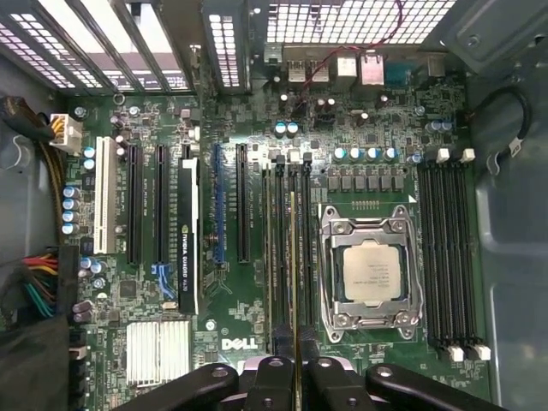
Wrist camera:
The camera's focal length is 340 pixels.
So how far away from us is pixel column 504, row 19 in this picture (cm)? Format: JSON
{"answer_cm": 18.8}
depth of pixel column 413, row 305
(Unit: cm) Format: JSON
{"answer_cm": 25.8}
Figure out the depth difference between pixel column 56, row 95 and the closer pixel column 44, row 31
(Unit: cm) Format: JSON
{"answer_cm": 6.8}
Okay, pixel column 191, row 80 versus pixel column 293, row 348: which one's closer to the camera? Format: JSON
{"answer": "pixel column 293, row 348"}
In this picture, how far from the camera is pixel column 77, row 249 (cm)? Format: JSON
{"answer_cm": 24.6}
